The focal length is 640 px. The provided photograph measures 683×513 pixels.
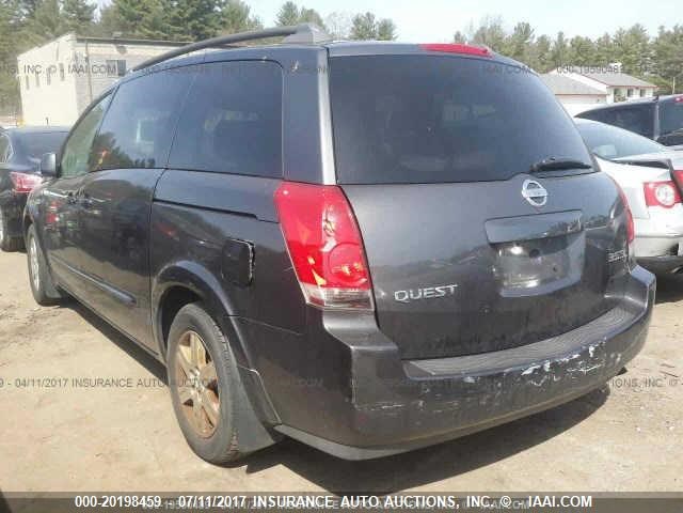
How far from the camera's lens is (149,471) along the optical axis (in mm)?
2959

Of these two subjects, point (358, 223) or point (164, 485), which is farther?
point (164, 485)

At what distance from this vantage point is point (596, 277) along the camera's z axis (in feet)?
9.22

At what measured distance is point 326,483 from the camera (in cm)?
283

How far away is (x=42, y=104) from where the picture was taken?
1713 inches

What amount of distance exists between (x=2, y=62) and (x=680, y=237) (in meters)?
81.8

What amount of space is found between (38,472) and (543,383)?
2314 millimetres

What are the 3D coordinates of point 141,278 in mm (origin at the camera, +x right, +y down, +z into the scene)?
(-1035, 113, 3322)

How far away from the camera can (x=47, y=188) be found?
16.3 feet

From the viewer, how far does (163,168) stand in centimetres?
324

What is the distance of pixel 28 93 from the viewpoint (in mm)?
47531

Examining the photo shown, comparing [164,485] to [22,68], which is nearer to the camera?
[164,485]

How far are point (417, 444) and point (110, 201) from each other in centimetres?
226

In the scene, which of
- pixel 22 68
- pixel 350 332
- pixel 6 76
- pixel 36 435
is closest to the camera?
pixel 350 332

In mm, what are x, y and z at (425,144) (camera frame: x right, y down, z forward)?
(325, -433, 2492)

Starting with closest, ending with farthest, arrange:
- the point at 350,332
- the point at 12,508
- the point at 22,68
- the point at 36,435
the point at 350,332 < the point at 12,508 < the point at 36,435 < the point at 22,68

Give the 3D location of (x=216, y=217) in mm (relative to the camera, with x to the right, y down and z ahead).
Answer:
(-526, -163, 2695)

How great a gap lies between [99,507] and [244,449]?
67 cm

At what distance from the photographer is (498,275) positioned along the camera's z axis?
2.45 metres

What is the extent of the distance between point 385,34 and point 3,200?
48738 mm

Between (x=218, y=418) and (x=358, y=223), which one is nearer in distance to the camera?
(x=358, y=223)

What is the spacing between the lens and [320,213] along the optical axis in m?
2.28

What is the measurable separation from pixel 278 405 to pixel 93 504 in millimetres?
976
